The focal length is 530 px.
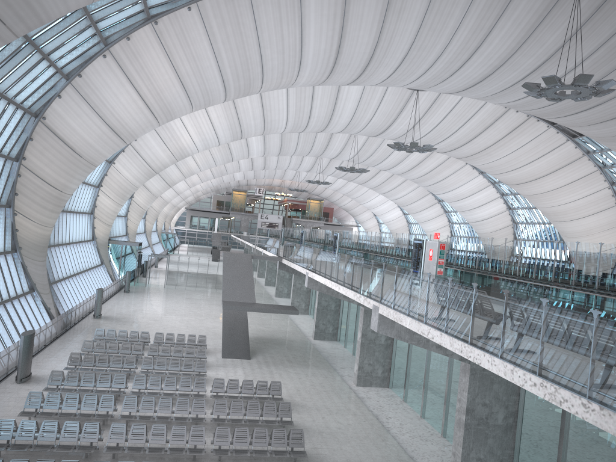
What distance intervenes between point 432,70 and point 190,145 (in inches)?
900

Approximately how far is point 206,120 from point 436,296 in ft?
119

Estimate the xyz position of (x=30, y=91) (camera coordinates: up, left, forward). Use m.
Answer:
(5.76, 11.41, 21.97)

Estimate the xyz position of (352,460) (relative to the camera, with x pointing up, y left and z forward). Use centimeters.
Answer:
(-685, -132, 1593)

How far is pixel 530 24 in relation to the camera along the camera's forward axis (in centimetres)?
2731

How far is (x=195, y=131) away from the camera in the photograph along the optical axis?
44494 millimetres

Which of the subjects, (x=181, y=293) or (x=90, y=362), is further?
(x=181, y=293)

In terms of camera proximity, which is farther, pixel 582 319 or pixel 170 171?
pixel 170 171

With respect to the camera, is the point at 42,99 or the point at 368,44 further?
the point at 368,44

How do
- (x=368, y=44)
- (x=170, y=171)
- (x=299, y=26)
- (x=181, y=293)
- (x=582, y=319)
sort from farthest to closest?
(x=170, y=171), (x=181, y=293), (x=368, y=44), (x=299, y=26), (x=582, y=319)

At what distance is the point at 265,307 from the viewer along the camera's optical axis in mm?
25567

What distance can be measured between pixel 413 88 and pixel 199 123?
58.3 feet

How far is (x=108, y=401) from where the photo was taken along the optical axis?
17.1 metres

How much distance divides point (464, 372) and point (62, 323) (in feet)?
72.7

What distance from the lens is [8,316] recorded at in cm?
2365

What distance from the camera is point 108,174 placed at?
4328cm

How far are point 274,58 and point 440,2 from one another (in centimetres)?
866

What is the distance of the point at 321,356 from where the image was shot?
29.2 meters

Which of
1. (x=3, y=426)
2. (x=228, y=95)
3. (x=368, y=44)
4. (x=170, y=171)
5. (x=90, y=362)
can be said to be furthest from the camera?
(x=170, y=171)

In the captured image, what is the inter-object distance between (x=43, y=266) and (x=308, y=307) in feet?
70.3

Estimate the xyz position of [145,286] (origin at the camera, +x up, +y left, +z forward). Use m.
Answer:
(-5.26, 15.49, 50.97)

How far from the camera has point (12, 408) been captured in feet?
56.8

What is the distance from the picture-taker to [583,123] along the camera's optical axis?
120 ft
